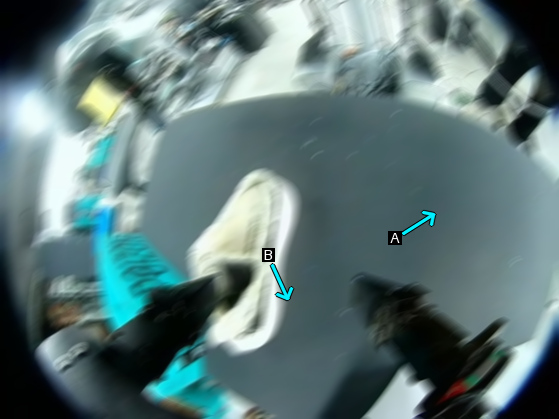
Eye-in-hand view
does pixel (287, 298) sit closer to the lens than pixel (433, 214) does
no
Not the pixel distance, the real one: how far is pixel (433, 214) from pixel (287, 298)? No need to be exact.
approx. 23 cm
